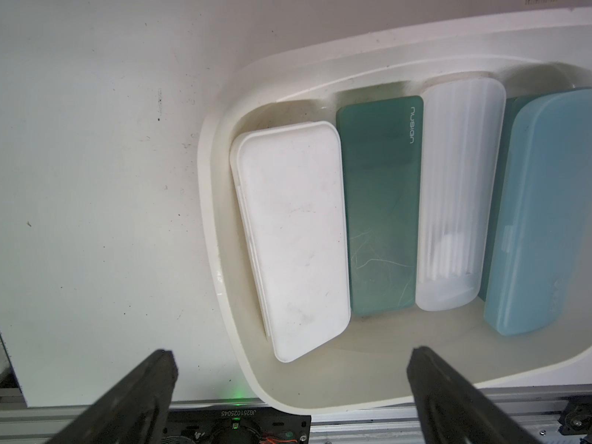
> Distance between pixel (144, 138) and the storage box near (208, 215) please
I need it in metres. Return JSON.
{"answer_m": 0.115}
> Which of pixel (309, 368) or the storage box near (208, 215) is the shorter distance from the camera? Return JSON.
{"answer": "storage box near (208, 215)"}
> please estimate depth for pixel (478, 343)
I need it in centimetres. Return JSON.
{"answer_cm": 26.3}
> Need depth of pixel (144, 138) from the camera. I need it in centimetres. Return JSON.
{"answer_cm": 21.7}
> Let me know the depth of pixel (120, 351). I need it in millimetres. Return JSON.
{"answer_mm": 287}
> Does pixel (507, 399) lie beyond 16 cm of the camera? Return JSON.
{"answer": true}
